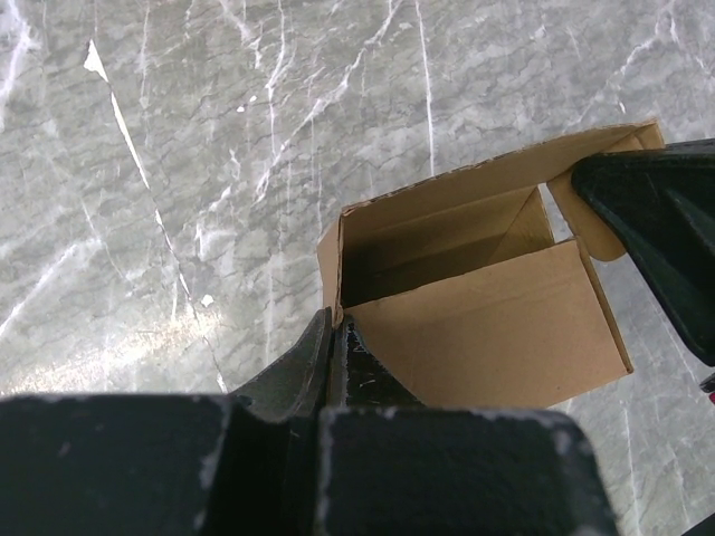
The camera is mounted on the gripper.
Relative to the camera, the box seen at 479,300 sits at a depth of 17.1 centimetres.
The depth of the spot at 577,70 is 32.6 centimetres.
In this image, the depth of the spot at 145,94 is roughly 26.5 centimetres.
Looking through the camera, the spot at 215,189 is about 26.3 centimetres away.
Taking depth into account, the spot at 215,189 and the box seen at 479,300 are 17.3 centimetres apart.
